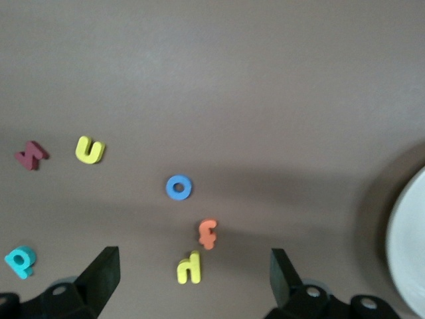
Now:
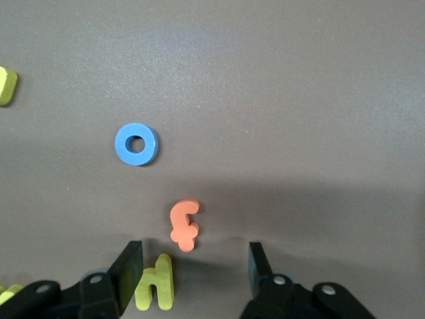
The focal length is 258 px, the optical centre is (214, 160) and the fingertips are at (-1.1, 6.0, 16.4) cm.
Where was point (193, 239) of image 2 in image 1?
[213, 242]
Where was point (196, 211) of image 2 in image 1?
[215, 226]
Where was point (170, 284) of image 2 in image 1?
[199, 267]
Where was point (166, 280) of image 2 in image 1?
[196, 266]
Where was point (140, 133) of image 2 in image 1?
[182, 181]
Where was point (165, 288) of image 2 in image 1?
[196, 270]
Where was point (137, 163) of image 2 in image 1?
[179, 198]
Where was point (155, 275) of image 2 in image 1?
[189, 263]
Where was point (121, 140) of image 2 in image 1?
[170, 185]
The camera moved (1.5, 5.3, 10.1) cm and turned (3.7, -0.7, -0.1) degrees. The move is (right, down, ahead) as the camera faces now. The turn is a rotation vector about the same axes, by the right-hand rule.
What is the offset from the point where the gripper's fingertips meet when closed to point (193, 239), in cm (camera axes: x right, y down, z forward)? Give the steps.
Same point in image 1: (213, 242)
Lens distortion: small
Corrected for the turn = (213, 242) rotated by (-3.7, 0.7, 0.1) degrees = (216, 261)
Disparity in x = 216 - 193 = 23 px
Pixels from centre = 216 - 214 = 2 px
Depth = (focal length · move right - pixels from centre · move ahead) / disparity = (258 · 1.5 - 2 · 10.1) / 23 = (387 - 20.2) / 23 = 366.8 / 23 = 15.9 cm
Right of the camera = (x - centre x) · depth / focal length = (193 - 214) · 15.9 / 258 = -1.3 cm
Down from the camera = (y - centre y) · depth / focal length = (239 - 160) · 15.9 / 258 = 4.9 cm
From the fingertips = (right, down, depth) - fingertips = (-1.3, 4.9, 15.9) - (-1.1, 6.0, 16.4) = (-0.2, -1.1, -0.5) cm
Between the fingers? maybe
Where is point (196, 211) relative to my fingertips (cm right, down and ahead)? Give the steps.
Same point in image 1: (215, 226)
Lens distortion: small
Corrected for the turn = (215, 226) rotated by (-3.7, 0.7, 0.1) degrees = (218, 244)
Disparity in y = 244 - 211 = 33 px
Pixels from centre = 244 - 160 = 84 px
Depth = (focal length · move down - pixels from centre · move ahead) / disparity = (258 · 5.3 - 84 · 10.1) / 33 = (1367.4 - 848.4) / 33 = 519 / 33 = 15.7 cm
Right of the camera = (x - centre x) · depth / focal length = (196 - 214) · 15.7 / 258 = -1.1 cm
Down from the camera = (y - centre y) · depth / focal length = (211 - 160) · 15.7 / 258 = 3.1 cm
From the fingertips = (right, down, depth) - fingertips = (-1.1, 3.1, 15.7) - (-1.1, 6.0, 16.4) = (0.0, -2.9, -0.7) cm
Between the fingers? no
